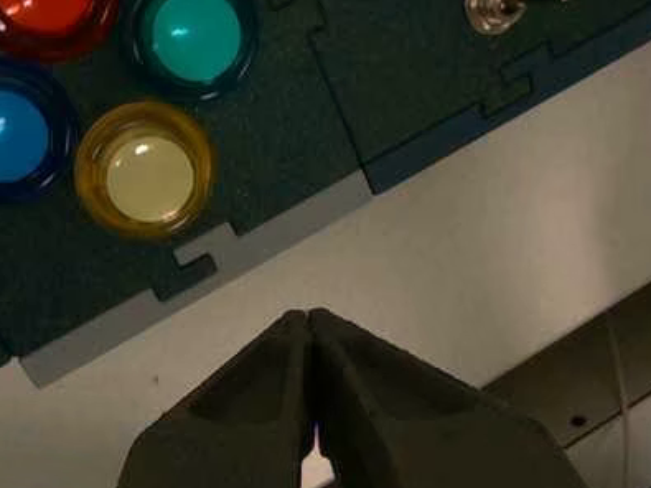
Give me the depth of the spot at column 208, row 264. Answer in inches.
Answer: 7.1 in
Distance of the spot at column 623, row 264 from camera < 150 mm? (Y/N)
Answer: N
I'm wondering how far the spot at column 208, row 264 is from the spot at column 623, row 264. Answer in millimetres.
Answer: 244 mm
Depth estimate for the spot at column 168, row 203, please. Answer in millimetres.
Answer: 162 mm
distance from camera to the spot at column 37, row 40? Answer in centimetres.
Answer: 14.3 cm
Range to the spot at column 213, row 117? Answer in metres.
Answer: 0.168 m
